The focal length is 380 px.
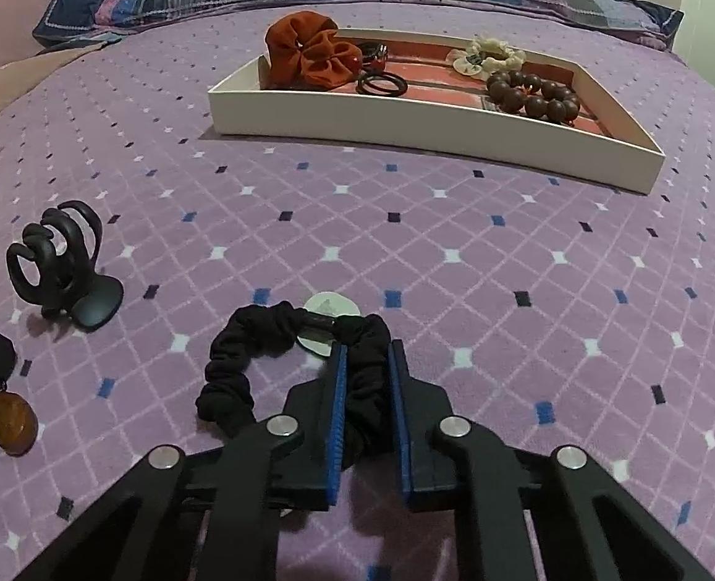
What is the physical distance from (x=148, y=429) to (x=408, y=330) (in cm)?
10.1

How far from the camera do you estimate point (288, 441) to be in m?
0.075

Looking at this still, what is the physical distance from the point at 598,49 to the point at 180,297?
0.880 m

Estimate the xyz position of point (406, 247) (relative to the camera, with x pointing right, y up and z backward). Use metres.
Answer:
(0.022, 0.019, -0.169)

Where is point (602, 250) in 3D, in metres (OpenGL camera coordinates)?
(0.126, 0.018, -0.167)

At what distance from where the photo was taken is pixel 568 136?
201 millimetres

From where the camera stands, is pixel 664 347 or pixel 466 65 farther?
pixel 466 65

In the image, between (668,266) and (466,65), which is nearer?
(668,266)

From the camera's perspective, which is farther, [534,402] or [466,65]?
[466,65]

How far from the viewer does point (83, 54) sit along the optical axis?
0.646 metres

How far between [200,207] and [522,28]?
813 millimetres

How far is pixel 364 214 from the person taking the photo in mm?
187

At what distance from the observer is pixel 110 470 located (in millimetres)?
100

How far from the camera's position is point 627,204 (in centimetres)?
19.9

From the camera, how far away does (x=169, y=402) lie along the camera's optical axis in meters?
0.120

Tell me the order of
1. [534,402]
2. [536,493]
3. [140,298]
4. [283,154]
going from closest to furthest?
[536,493] < [534,402] < [140,298] < [283,154]

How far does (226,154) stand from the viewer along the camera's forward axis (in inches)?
9.27

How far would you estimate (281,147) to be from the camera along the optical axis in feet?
0.781

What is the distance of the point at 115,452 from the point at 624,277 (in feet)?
0.748

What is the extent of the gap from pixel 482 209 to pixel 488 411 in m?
0.112

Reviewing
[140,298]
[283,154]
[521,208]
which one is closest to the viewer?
[140,298]

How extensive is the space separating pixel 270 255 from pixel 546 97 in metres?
0.327

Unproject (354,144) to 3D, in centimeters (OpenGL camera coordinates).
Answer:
(-0.2, 9.6, -23.9)
